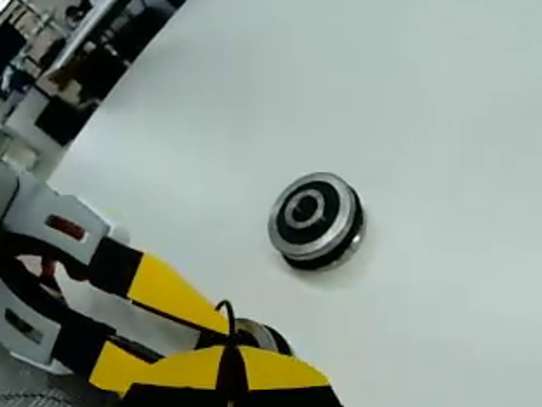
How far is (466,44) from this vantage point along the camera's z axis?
0.579ft

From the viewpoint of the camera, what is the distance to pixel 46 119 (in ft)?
10.690

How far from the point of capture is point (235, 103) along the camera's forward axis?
0.284m

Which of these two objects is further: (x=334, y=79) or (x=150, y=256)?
(x=334, y=79)

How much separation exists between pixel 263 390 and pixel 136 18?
9.487 feet

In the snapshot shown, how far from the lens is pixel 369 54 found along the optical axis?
221 mm

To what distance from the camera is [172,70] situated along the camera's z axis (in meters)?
0.420

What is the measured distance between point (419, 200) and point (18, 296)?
0.186 metres

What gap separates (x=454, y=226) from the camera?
136 millimetres

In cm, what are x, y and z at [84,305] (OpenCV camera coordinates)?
(-14.5, 8.5, 25.8)

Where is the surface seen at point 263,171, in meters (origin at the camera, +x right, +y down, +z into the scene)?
(-0.005, -0.019, 0.222)

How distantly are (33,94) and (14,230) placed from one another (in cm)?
392.6

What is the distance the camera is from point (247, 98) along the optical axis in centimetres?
27.9

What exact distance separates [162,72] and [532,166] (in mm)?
433

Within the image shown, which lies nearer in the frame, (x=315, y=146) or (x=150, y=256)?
(x=150, y=256)

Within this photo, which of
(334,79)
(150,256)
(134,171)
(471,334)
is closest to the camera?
(471,334)

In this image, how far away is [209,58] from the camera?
0.372 m

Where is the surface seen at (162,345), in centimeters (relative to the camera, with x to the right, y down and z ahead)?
(-5.9, 8.2, 19.2)

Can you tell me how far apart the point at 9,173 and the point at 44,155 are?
158.11 inches

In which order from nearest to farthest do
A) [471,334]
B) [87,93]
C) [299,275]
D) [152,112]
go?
[471,334]
[299,275]
[152,112]
[87,93]

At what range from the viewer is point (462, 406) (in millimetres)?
99

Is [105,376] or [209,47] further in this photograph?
[209,47]

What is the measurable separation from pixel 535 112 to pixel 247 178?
0.168m
